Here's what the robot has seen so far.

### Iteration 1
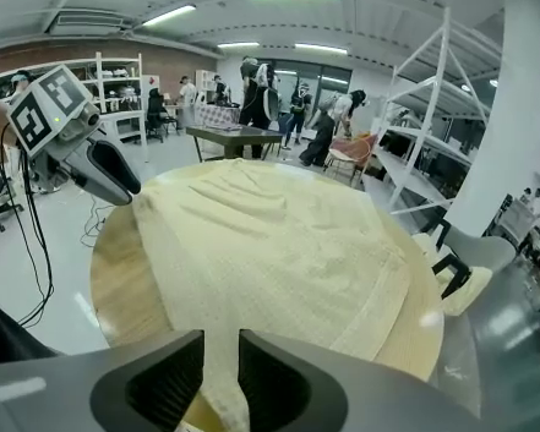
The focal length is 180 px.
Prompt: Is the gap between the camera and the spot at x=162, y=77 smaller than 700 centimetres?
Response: Yes.

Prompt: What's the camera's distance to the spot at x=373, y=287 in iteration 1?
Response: 21.4 centimetres.


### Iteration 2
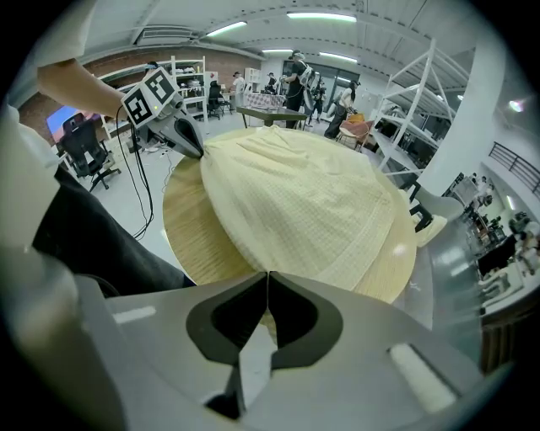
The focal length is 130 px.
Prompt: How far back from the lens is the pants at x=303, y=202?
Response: 19.0 centimetres.

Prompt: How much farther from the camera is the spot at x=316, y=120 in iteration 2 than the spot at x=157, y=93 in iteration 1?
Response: 135.4 centimetres.

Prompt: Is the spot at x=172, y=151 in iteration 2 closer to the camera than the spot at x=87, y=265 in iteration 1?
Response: No.

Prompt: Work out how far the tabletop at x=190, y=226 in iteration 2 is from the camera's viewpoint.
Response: 15.3 centimetres.

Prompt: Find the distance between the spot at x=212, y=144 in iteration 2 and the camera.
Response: 29.1 centimetres.

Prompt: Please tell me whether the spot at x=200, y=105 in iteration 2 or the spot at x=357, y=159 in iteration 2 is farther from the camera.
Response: The spot at x=200, y=105 in iteration 2.

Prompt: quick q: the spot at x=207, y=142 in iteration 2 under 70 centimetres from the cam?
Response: Yes.

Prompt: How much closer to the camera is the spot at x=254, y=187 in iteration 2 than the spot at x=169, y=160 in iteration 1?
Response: 239.8 centimetres.

